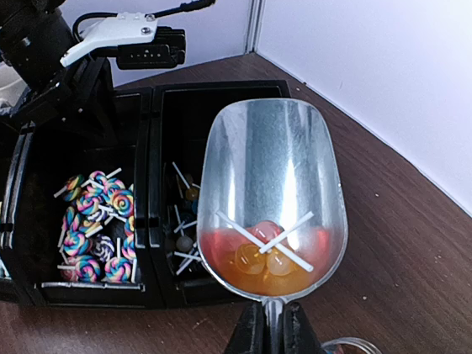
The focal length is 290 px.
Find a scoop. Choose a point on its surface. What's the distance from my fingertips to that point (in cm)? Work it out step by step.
Where the fingertips would meet: at (273, 313), depth ≈ 9.2 cm
Scoop: at (273, 219), depth ≈ 12.5 cm
Ahead = object depth - fingertip depth = 12.5 - 9.2 = 3.3 cm
Right of the fingertips ≈ 0.0 cm
Down from the fingertips ≈ -2.8 cm
Straight-line distance = √(ahead² + right² + down²) = √(3.3² + 0.0² + (-2.8)²) = 4.3 cm
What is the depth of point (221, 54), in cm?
74.3
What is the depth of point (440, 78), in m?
0.431
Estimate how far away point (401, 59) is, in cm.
47.6
